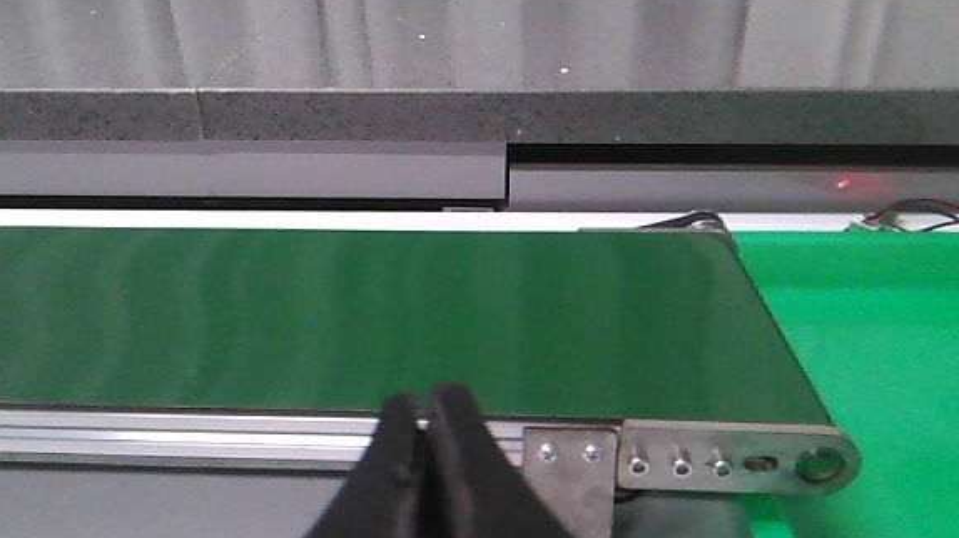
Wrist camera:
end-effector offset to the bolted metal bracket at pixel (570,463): right 5 centimeters, then down 11 centimeters, then forward 15 centimeters
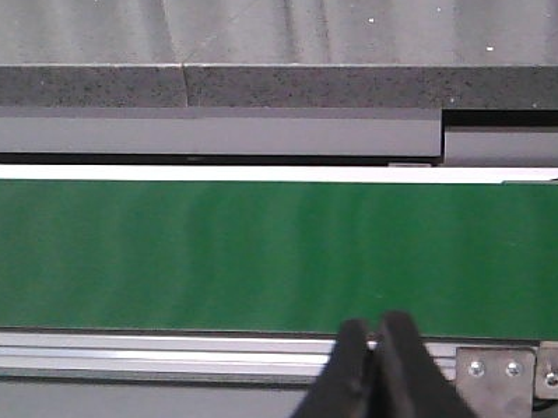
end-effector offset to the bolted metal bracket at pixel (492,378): right 5 centimeters, then down 11 centimeters, then forward 15 centimeters
